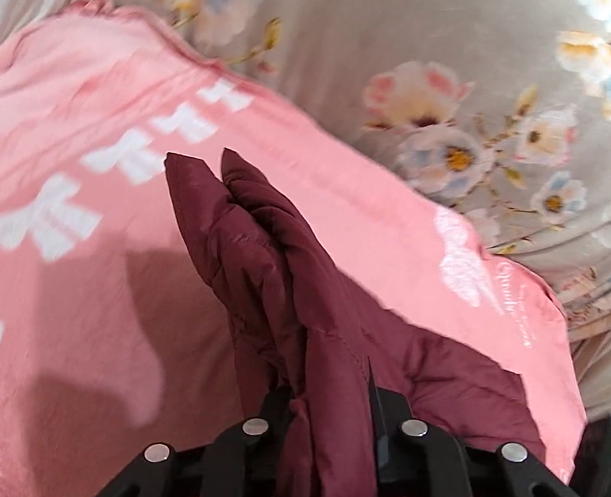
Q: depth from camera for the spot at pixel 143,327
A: about 0.228 m
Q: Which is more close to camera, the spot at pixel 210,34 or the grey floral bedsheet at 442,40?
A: the grey floral bedsheet at 442,40
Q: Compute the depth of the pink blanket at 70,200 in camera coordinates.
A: about 0.264 m
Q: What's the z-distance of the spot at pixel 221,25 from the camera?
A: about 0.534 m
